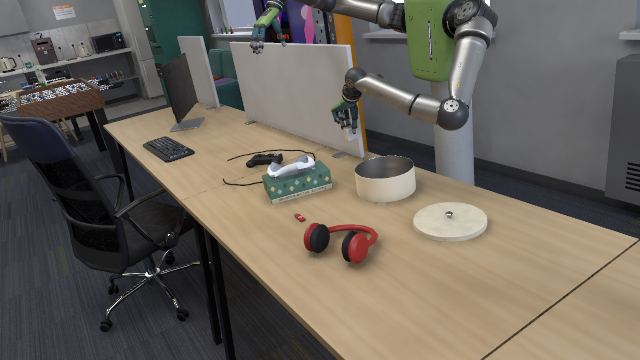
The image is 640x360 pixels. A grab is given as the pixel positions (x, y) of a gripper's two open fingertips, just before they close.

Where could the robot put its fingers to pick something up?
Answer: [[300, 237], [332, 233]]

